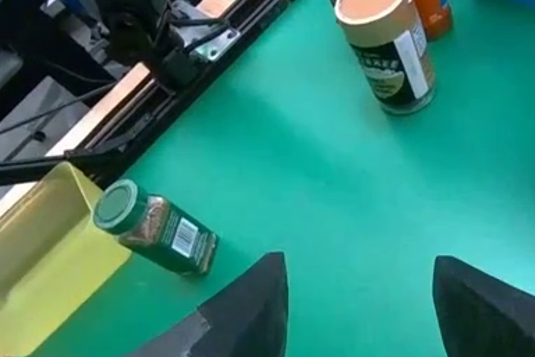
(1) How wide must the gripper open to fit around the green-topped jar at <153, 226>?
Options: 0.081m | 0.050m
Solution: 0.050m
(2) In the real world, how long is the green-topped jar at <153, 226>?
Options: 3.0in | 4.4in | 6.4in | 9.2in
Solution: 4.4in
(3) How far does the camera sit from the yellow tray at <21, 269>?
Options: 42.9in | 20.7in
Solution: 20.7in
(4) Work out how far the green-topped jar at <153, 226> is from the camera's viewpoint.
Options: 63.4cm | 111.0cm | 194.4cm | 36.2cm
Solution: 36.2cm
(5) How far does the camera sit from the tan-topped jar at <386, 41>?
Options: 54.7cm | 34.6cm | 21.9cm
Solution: 34.6cm
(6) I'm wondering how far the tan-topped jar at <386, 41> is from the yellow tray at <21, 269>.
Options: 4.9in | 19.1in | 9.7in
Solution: 19.1in
